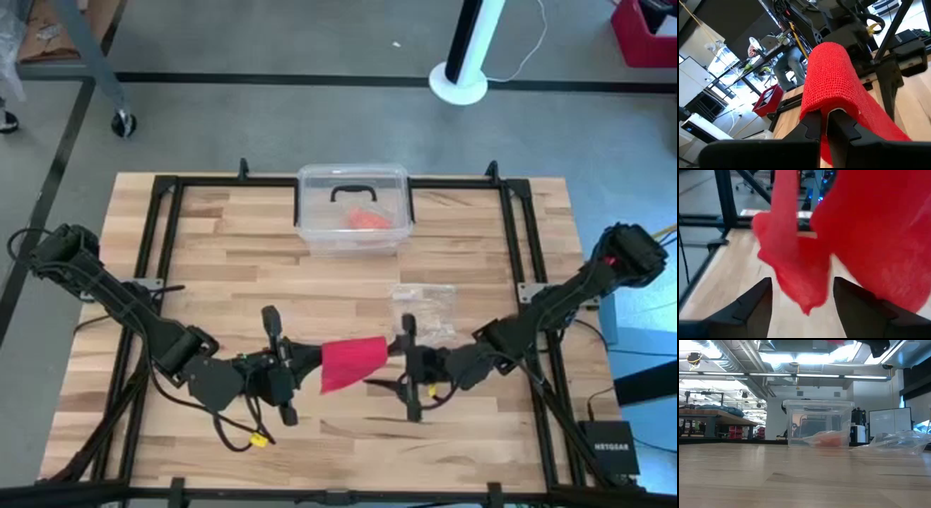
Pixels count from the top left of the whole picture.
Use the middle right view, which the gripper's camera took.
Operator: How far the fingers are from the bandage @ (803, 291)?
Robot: 0.004 m
